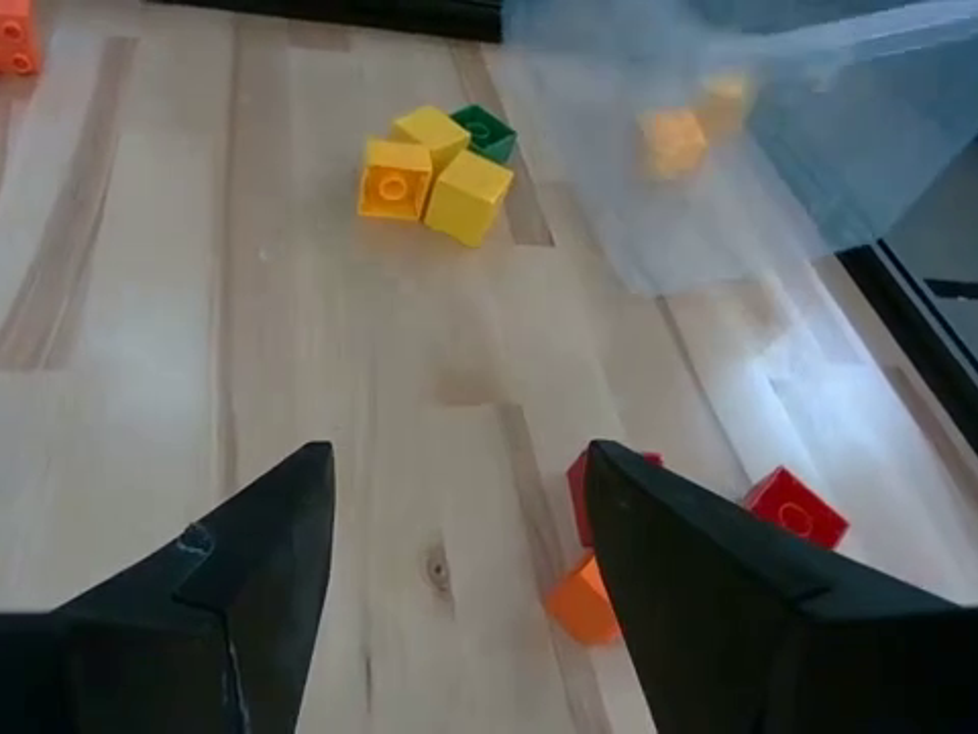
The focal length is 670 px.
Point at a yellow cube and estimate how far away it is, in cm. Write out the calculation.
Position in the image: (471, 184)
Endpoints: (448, 233), (484, 160)
Size in pixels = sqrt((484 - 448)**2 + (233 - 160)**2) = 81 px
Real size ~ 4.0 cm
Distance = focal length * real size / size in pixels = 670 * 4.0 / 81 = 33.1 cm
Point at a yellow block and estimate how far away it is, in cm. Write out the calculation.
Position in the image: (400, 166)
Endpoints: (390, 217), (401, 144)
Size in pixels = sqrt((401 - 390)**2 + (217 - 144)**2) = 74 px
Real size ~ 3.5 cm
Distance = focal length * real size / size in pixels = 670 * 3.5 / 74 = 31.7 cm
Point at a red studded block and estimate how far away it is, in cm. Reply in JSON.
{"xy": [785, 502], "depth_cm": 24.9}
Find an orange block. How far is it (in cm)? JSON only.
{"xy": [15, 43], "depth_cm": 33.0}
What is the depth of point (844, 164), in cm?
29.4
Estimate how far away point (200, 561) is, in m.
0.07
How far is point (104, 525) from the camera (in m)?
0.22
